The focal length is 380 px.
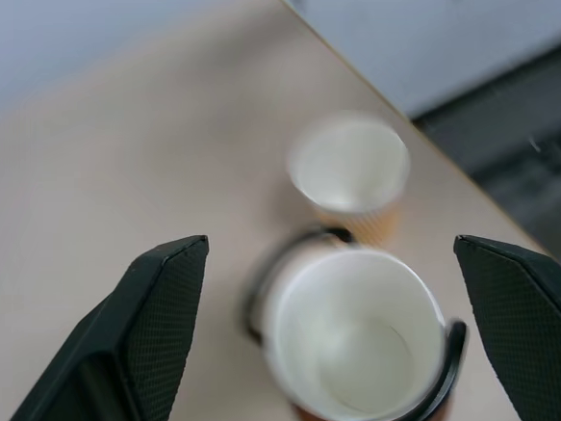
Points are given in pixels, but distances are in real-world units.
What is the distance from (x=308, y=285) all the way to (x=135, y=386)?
143 mm

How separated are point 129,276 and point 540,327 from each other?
7.8cm

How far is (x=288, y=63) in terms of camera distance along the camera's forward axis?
43.2cm

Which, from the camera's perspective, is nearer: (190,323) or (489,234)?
(190,323)

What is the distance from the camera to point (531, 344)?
0.07 metres

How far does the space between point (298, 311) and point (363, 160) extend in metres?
0.12

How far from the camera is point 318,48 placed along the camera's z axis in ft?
1.41

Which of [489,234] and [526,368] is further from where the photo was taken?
[489,234]

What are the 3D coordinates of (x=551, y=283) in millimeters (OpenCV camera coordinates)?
(50, 13, 67)

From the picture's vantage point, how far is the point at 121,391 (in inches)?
2.40

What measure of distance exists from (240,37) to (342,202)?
11.41 inches

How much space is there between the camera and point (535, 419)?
68 mm

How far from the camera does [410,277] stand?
18.5cm

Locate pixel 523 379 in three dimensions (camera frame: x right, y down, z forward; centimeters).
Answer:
(4.8, 3.3, 7.1)

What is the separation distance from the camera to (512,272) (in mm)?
76

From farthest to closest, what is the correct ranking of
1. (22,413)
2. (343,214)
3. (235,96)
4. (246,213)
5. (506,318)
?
(235,96) > (246,213) > (343,214) > (506,318) > (22,413)

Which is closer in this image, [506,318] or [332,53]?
[506,318]

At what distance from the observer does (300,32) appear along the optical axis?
1.481 ft

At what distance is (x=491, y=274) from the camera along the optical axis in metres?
0.09

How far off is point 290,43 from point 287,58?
2.5 centimetres

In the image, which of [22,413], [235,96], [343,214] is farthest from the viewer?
[235,96]

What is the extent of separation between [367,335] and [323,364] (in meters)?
0.04

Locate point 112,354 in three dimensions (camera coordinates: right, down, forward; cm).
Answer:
(-2.6, 2.2, 5.8)
